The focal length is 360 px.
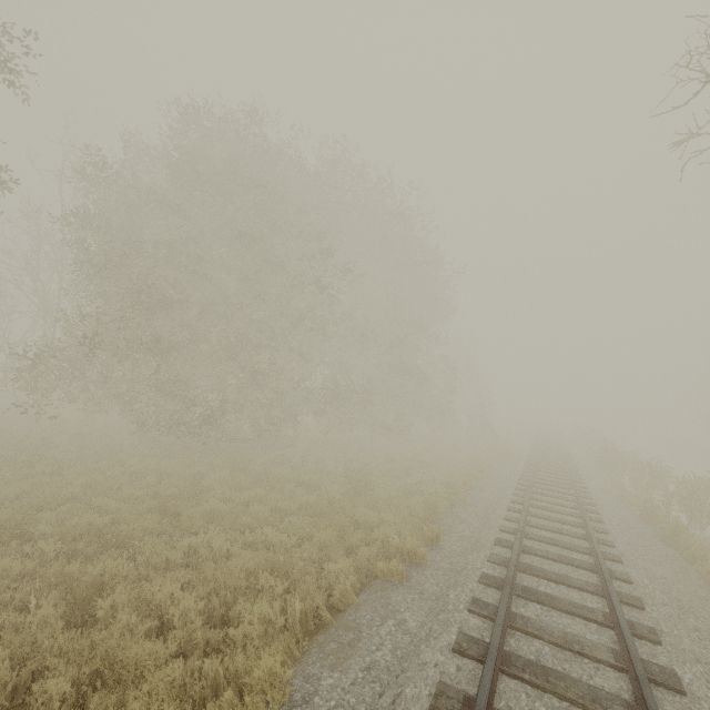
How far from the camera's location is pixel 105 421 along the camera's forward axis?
2053 centimetres

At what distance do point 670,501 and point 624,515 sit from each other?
3777 mm

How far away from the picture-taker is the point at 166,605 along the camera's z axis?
5312mm

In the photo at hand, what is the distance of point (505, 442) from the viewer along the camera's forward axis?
1115 inches

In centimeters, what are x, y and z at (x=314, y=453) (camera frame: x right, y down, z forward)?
(-210, 509, 1841)

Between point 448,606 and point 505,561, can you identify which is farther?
point 505,561

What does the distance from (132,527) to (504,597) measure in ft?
23.8

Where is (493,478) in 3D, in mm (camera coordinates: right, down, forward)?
(5979, 5355, 15367)

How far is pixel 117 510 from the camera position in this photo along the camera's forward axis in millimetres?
8688

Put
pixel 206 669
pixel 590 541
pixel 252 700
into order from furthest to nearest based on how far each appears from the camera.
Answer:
pixel 590 541
pixel 206 669
pixel 252 700

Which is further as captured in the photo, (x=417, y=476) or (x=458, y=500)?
(x=417, y=476)

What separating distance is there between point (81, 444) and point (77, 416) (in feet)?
29.7

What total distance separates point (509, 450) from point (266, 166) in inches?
906

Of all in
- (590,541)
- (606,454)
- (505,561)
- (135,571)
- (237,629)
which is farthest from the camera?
(606,454)

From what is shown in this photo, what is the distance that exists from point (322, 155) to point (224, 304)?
33.5ft

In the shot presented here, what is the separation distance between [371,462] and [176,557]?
11354mm

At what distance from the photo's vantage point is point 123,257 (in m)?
13.5

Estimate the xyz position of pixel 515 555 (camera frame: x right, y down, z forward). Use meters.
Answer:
(3.16, 3.94, 6.99)

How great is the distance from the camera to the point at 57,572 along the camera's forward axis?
216 inches

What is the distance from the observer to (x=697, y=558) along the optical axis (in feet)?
31.0

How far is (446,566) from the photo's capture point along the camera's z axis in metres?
7.05

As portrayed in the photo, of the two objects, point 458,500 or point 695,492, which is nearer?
point 458,500

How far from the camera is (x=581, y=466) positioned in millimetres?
20391
